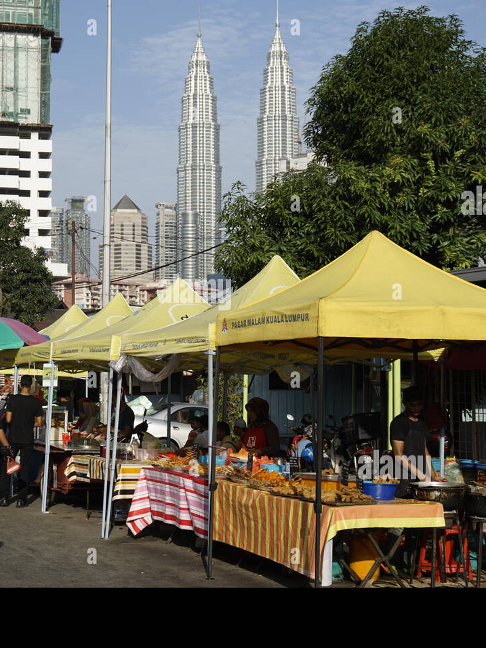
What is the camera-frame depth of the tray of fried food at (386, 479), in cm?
893.4
